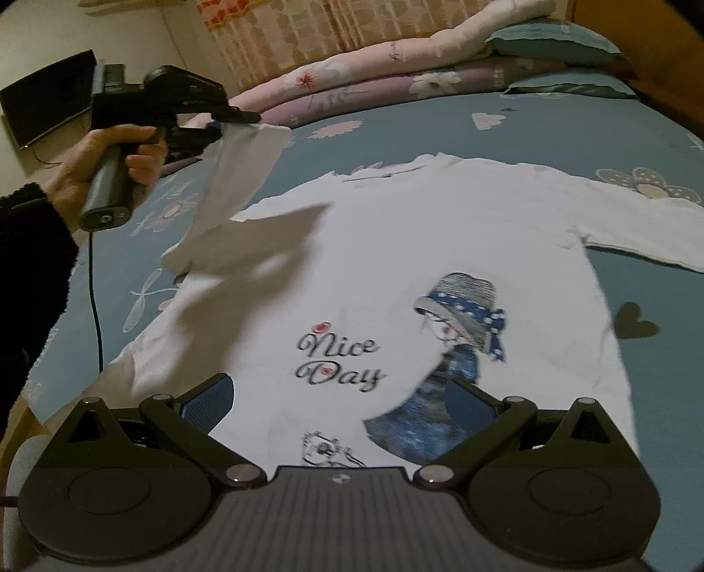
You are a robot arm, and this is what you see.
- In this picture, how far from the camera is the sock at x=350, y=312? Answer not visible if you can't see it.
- not visible
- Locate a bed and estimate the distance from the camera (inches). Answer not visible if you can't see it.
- x=549, y=128, 17.6 inches
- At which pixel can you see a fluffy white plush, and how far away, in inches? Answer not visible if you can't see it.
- not visible
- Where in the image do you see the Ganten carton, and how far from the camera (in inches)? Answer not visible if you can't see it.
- not visible
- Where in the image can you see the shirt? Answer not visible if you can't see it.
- x=396, y=273
